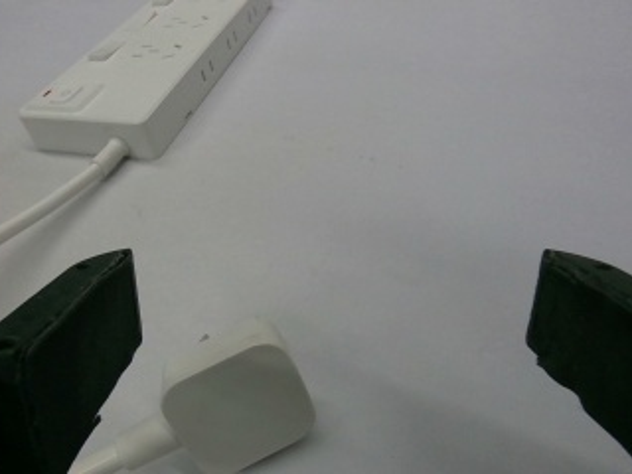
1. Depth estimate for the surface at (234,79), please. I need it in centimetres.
28.7 centimetres
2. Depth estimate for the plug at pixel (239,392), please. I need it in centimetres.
11.4 centimetres
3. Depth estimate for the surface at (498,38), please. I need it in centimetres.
29.3 centimetres
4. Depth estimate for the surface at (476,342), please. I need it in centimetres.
14.9 centimetres
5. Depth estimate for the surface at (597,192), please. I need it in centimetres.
19.2 centimetres
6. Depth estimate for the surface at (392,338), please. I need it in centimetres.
15.2 centimetres
